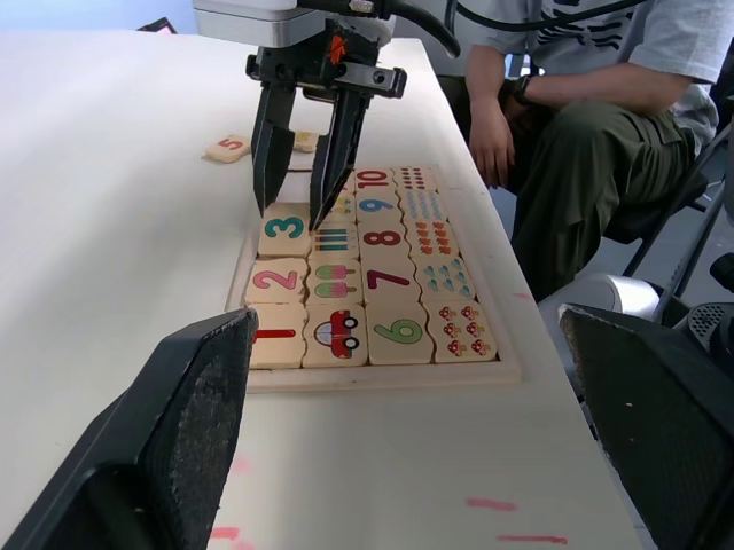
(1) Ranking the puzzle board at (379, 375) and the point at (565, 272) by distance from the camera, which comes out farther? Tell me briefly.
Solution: Probably the point at (565, 272).
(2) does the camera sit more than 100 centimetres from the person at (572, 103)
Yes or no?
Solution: no
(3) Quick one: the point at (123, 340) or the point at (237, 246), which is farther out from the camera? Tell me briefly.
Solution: Probably the point at (237, 246).
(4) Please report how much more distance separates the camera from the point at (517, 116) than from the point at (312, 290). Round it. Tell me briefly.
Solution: by 70 centimetres
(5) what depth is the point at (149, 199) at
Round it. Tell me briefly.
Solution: Close to 30 centimetres.
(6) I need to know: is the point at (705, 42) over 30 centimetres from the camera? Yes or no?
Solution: yes
